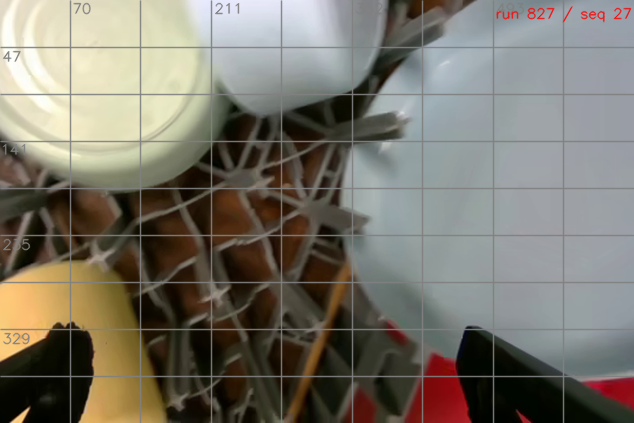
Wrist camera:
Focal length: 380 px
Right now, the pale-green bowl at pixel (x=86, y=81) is 123 millimetres from the gripper tips.
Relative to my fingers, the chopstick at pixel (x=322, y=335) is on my right.
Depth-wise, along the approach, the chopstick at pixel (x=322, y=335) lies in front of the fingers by 130 millimetres.
